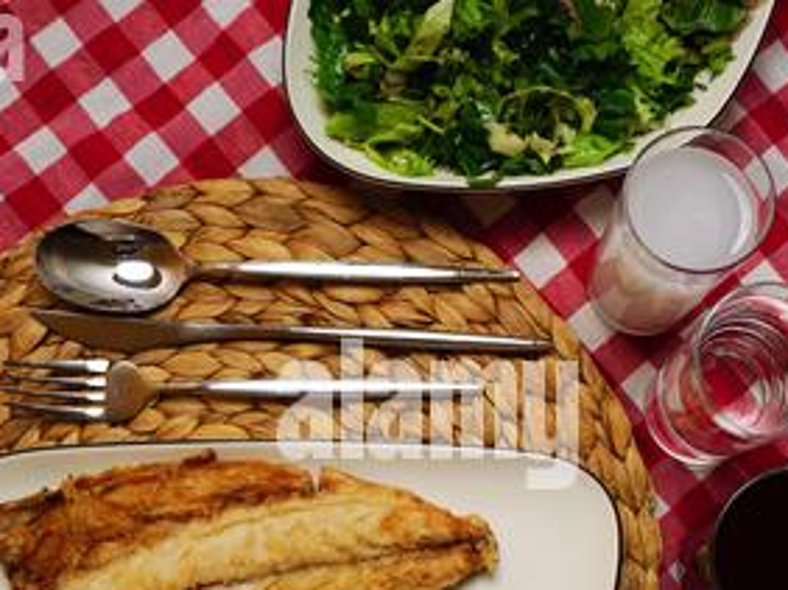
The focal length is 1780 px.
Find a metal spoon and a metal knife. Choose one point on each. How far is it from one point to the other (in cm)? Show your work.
Metal spoon: at (163, 269), depth ≈ 78.9 cm
Metal knife: at (269, 331), depth ≈ 78.4 cm
Gap across the image ≈ 5.5 cm
Depth gap = 78.9 − 78.4 = 0.5 cm
Straight-line distance = √(gap across the image² + depth gap²) = √(5.5² + 0.5²) = 5.5 cm
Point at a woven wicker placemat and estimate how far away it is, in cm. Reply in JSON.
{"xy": [230, 222], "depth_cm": 80.6}
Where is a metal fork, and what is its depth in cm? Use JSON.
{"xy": [141, 392], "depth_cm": 77.4}
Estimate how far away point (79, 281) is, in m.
0.785
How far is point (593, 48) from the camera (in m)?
0.789
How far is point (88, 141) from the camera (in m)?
0.825
